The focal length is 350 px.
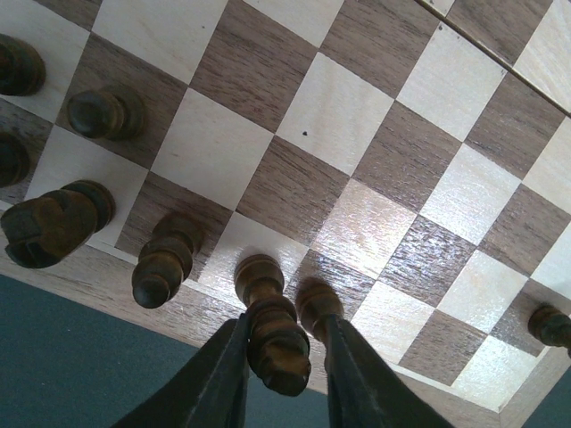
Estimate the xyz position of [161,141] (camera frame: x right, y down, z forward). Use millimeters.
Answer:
(-40, -24, 112)

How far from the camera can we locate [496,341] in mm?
153

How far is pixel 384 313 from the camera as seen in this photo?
141mm

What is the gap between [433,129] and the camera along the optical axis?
0.401 feet

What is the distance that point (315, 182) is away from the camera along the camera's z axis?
0.12 meters

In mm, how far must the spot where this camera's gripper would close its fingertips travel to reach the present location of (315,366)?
57

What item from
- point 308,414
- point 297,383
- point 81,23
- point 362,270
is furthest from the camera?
point 308,414

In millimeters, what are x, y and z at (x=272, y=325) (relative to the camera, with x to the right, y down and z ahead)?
(-4, 27, 86)

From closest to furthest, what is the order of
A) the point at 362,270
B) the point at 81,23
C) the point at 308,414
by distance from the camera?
the point at 81,23
the point at 362,270
the point at 308,414

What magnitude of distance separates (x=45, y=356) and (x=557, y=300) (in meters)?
0.23

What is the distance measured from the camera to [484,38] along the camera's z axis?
11.6 cm

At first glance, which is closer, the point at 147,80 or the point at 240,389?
the point at 240,389

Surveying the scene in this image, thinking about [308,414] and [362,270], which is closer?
[362,270]

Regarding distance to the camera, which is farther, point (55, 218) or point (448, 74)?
point (448, 74)

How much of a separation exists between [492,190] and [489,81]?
0.130 feet

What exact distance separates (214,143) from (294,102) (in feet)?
0.10

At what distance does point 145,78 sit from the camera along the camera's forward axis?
106 millimetres

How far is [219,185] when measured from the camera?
118mm

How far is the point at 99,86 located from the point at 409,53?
3.87 inches

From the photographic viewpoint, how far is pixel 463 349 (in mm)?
151

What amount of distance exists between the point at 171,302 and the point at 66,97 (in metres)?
0.07

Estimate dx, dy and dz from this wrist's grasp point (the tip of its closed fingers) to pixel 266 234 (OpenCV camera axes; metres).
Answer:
(-0.008, -0.026, 0.029)

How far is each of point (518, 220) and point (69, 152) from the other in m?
0.16

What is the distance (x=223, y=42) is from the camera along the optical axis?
0.11 meters

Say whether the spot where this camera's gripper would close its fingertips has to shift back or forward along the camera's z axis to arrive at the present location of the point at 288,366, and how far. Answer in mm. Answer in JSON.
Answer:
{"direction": "back", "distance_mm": 18}

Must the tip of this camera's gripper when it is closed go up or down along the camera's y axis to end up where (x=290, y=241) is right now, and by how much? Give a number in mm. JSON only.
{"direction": "up", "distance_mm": 24}

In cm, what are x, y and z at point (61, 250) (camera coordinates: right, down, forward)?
(-5.5, 0.8, 8.4)
